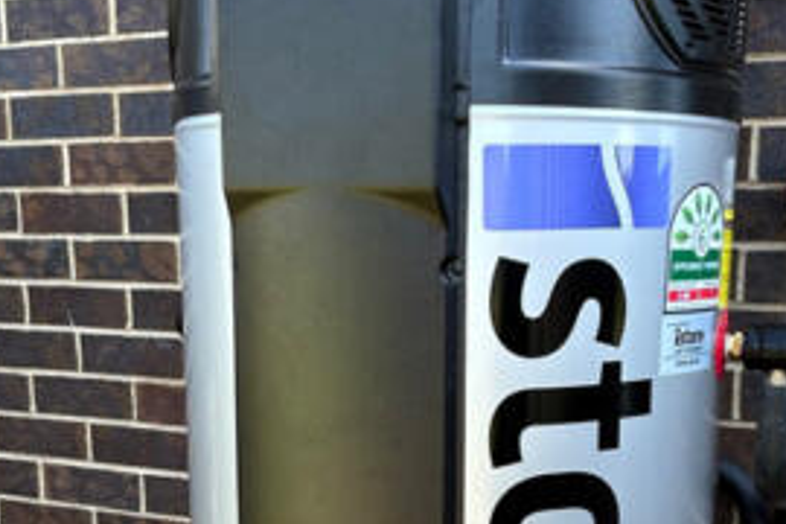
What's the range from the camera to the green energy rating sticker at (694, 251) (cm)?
About 126 centimeters

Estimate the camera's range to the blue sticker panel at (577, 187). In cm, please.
About 116 centimeters

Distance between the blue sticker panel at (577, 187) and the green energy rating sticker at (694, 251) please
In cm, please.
About 18 centimeters

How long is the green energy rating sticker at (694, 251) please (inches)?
About 5 inches

